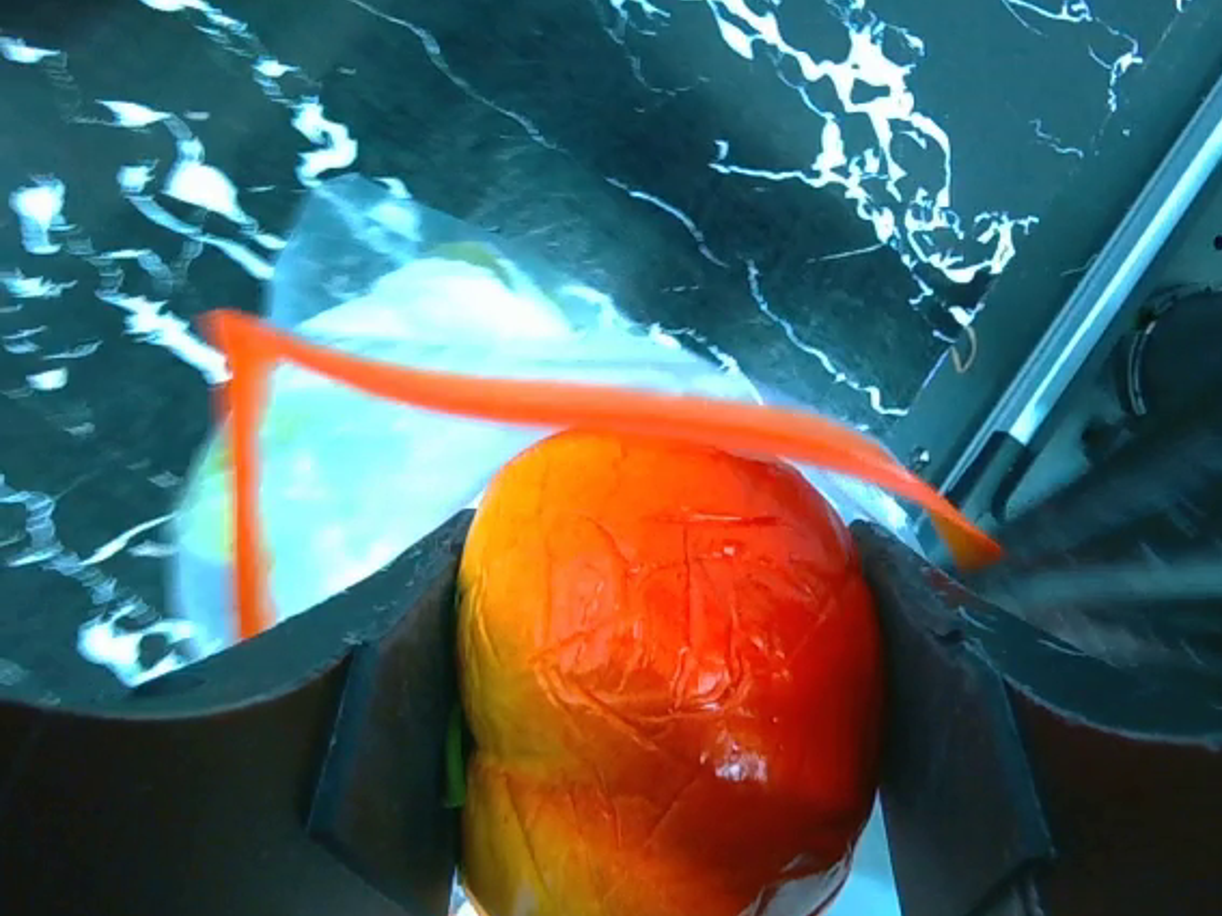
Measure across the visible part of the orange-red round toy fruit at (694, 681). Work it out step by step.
Real size ≈ 5.4 cm
Edges: (462, 681), (880, 681)
Size in pixels = 880 - 462 = 418 px
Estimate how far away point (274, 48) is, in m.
0.276
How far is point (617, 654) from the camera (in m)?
0.096
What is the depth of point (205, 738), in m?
0.054
